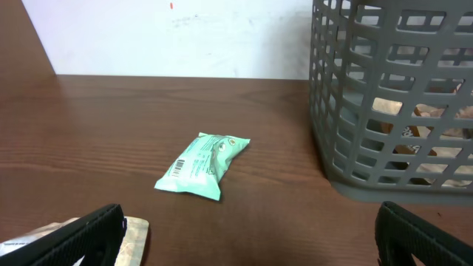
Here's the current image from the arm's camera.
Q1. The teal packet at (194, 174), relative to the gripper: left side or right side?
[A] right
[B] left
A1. B

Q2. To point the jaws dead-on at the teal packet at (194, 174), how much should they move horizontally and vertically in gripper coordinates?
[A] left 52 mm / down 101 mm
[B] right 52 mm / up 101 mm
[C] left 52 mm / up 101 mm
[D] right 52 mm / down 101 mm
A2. A

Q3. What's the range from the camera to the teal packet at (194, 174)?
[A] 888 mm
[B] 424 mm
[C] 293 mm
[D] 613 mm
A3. C

